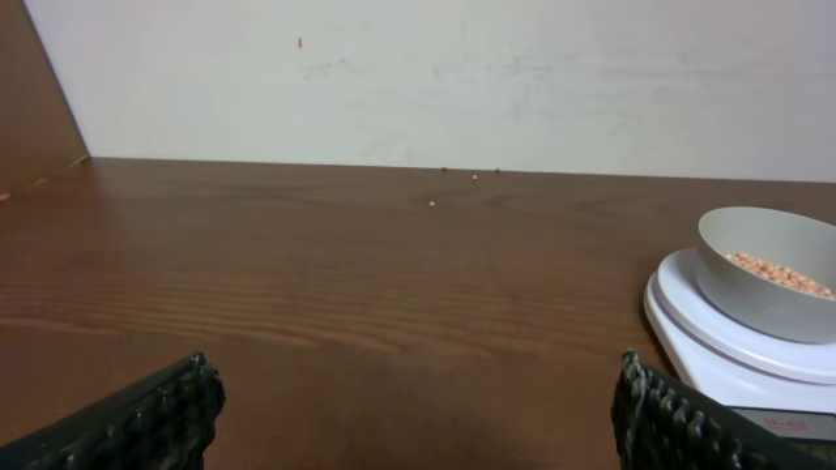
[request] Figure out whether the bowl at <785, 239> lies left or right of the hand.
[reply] right
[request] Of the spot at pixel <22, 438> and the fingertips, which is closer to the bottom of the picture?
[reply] the spot at pixel <22, 438>
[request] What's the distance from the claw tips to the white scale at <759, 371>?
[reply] 28.8 cm
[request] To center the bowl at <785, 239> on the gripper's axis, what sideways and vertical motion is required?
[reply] right: 28.9 cm and down: 7.7 cm
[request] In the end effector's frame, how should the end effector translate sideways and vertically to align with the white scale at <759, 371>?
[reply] right: 22.0 cm and down: 12.7 cm
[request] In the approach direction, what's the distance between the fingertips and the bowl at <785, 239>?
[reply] 22.8 cm
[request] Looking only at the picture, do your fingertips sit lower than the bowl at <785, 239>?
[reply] yes
